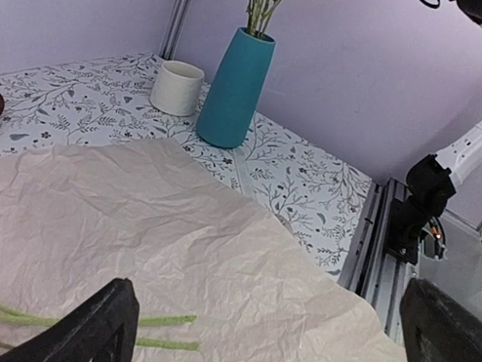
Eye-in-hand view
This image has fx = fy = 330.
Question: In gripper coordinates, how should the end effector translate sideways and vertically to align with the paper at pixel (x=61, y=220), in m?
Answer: Left: 0.241 m, down: 0.145 m

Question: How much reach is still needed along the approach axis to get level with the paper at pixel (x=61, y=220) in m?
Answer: About 0.187 m

